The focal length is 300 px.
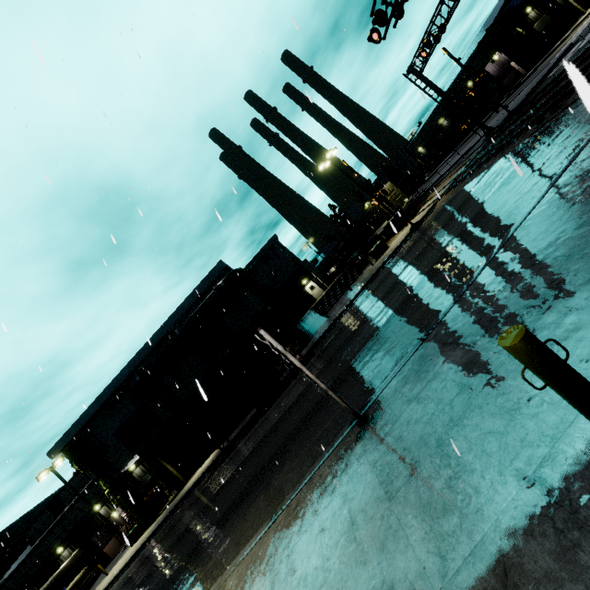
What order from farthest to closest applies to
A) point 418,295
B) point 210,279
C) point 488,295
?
point 210,279
point 418,295
point 488,295

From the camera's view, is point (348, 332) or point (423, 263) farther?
point (348, 332)

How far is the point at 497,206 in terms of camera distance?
10016 mm

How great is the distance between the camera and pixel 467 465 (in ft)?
10.6

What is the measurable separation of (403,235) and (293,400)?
16.8 meters

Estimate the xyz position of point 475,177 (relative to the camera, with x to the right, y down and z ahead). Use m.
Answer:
(10.70, -6.98, 17.52)

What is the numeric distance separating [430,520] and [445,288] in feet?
21.7

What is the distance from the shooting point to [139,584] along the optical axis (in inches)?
539

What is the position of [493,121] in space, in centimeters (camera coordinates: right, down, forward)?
(2112, -1847, 3136)

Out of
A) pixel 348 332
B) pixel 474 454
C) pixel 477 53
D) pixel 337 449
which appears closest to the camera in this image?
pixel 474 454

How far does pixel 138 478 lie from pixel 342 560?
40.4 metres

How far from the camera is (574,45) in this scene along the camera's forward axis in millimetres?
23219

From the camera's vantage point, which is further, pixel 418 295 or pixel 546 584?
pixel 418 295

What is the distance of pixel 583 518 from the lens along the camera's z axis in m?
2.11

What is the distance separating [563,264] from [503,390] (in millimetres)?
2302

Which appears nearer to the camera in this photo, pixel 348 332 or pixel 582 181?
pixel 582 181

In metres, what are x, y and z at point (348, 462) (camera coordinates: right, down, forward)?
(0.97, 3.07, 5.41)

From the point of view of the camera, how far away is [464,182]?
1902 cm

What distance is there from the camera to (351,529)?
4.03 meters

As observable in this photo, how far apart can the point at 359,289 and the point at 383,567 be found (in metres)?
20.3

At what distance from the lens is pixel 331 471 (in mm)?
5684

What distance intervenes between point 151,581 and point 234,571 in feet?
33.1

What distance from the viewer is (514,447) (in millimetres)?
2928
